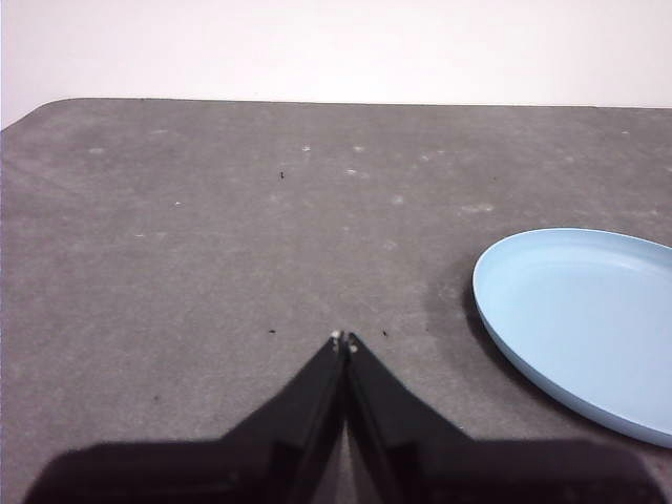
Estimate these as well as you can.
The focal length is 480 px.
which one is more distant the spot at (236, 439) or the spot at (20, 261)
Tell me briefly.

The spot at (20, 261).

Need depth of the spot at (316, 169) from the camera. Give it in cm. A rough figure will do. Tell me briefly.

The depth is 53 cm.

Now find how far the spot at (316, 169) is from the spot at (216, 227). Give it in cm. A rough figure will do. Tell me briefly.

Looks like 16 cm.

Which sits further from the lens, the spot at (85, 378) or the spot at (86, 268)? Tell me briefly.

That would be the spot at (86, 268).

